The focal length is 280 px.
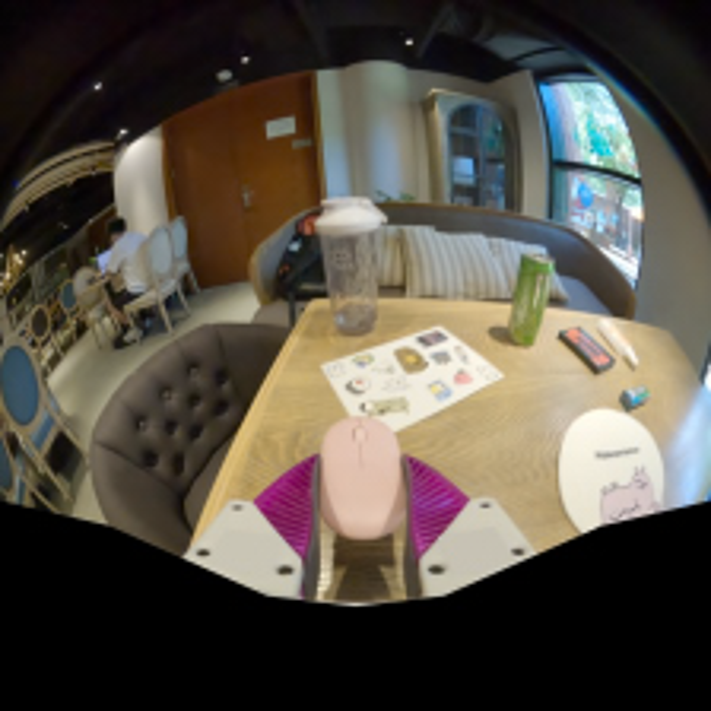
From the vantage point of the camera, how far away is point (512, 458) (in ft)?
0.809

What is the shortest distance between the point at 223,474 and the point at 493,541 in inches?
11.07

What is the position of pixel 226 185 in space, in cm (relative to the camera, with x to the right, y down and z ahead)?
(-141.5, -185.5, 237.5)

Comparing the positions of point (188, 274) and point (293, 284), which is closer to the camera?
point (293, 284)

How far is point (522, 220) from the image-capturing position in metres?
1.179

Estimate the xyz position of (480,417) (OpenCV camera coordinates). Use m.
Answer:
(0.147, 0.074, 0.300)

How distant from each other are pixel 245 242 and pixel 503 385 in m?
3.099

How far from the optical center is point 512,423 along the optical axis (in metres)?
0.284

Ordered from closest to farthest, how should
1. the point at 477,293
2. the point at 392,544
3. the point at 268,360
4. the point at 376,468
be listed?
the point at 376,468 < the point at 392,544 < the point at 268,360 < the point at 477,293

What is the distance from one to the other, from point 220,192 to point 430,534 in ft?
10.973

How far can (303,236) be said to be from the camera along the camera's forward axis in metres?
1.324

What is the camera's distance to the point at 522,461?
9.47 inches

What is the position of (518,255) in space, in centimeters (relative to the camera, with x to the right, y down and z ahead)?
(78.2, -47.7, 110.4)

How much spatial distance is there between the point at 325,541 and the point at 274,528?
0.510ft

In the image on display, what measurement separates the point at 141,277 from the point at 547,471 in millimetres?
2649

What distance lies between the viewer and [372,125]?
201.9 cm

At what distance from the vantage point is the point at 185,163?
2.127 meters

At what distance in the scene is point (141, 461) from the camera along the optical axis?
0.397 metres

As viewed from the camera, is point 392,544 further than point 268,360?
No

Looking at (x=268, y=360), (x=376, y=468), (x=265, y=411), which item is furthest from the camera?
(x=268, y=360)

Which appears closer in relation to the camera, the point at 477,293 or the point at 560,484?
the point at 560,484

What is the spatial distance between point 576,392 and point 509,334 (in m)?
0.164

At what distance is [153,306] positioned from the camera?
2.251 meters
